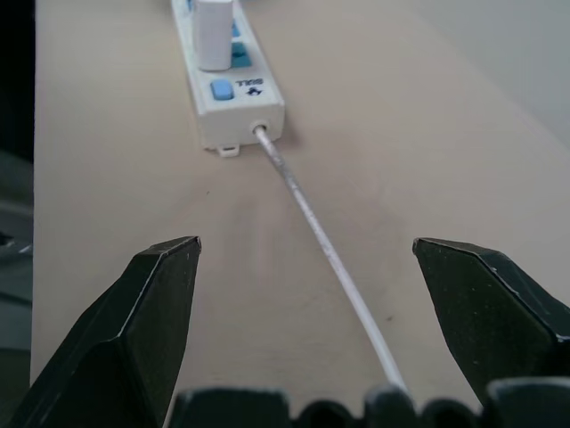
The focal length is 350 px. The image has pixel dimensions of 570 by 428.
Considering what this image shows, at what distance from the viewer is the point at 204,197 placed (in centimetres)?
23.9

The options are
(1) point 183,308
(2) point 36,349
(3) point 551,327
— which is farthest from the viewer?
(2) point 36,349

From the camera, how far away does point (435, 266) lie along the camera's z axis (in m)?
0.09

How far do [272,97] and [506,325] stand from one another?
20.2 cm

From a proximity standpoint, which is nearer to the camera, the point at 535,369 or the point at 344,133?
the point at 535,369

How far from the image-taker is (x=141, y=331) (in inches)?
2.43

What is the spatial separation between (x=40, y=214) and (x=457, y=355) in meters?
0.24

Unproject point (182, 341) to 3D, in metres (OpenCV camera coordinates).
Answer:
(-0.024, 0.031, 0.085)

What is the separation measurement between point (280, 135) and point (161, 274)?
21.1cm

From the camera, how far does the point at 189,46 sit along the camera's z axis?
0.26 meters

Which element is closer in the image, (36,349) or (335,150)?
(36,349)

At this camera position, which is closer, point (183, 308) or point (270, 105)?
point (183, 308)

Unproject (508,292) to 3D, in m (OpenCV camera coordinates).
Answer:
(0.043, 0.015, 0.065)

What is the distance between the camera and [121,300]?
0.206 feet

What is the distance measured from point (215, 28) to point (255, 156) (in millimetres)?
90

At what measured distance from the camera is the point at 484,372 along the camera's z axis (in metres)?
0.07

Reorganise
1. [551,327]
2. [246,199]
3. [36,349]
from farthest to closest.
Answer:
[246,199]
[36,349]
[551,327]

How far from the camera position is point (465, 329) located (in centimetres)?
7.8

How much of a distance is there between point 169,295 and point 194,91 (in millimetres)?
191

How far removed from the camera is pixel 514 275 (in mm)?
68

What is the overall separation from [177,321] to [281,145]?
0.651ft

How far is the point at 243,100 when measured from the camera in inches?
9.05

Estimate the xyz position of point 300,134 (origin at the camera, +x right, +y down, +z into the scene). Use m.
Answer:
(0.016, -0.061, 0.273)
